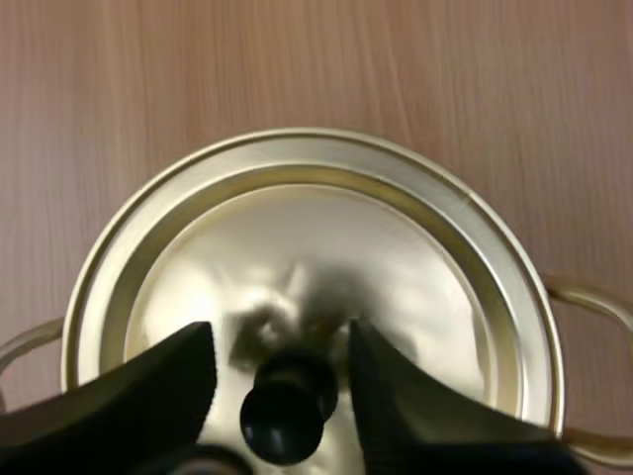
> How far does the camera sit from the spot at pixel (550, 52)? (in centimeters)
19 cm
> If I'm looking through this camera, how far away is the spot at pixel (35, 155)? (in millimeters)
226 mm
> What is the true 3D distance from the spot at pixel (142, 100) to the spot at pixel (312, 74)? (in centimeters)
10 cm
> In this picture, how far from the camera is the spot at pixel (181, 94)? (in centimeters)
21 cm
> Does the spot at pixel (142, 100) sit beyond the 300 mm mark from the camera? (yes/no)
No
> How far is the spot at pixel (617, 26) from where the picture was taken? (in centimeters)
19 cm
